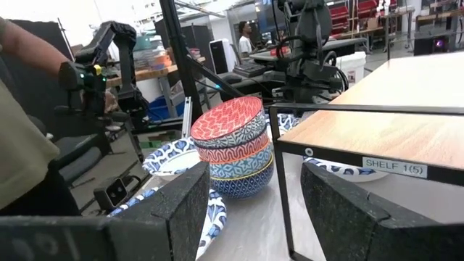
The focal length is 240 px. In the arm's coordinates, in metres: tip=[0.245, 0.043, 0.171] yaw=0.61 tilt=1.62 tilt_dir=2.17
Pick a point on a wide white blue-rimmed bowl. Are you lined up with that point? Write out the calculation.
Wide white blue-rimmed bowl: pixel (216, 217)
Spot straight below the gripper: (274, 247)
Error right in the image ≈ -0.070 m
Error up in the image ≈ 0.174 m
Image right, in the arm's axes = (cos(yaw), sin(yaw)) = (cos(0.61), sin(0.61)) = (0.820, 0.573)
Image up, in the arm's axes = (-sin(yaw), cos(yaw)) = (-0.573, 0.820)
Move = error right · image right + error up · image up = -0.070 · (0.820, 0.573) + 0.174 · (-0.573, 0.820) = (-0.157, 0.103) m
Goal = tip + move = (0.245, 0.043) + (-0.157, 0.103) = (0.088, 0.146) m
Length of the move = √((-0.157)² + 0.103²) = 0.188 m
Lined up (within 0.02 m)? 0.188 ≥ 0.02, so no
